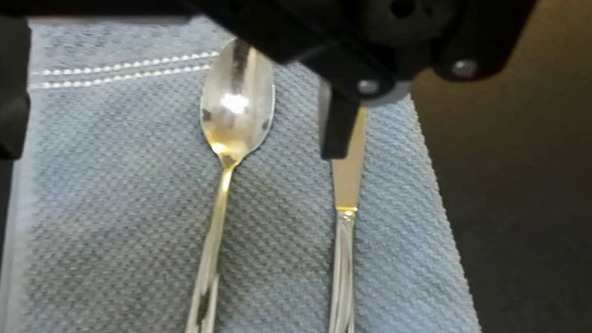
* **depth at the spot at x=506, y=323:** 0.253 metres
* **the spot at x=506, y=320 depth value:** 0.254 metres
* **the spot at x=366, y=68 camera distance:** 0.111 metres
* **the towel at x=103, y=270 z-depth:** 0.245 metres
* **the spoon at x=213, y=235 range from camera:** 0.252 metres
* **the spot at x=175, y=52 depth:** 0.307 metres
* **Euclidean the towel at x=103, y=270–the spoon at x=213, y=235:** 0.053 metres
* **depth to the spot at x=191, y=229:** 0.257 metres
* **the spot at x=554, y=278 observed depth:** 0.267 metres
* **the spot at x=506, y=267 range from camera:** 0.266 metres
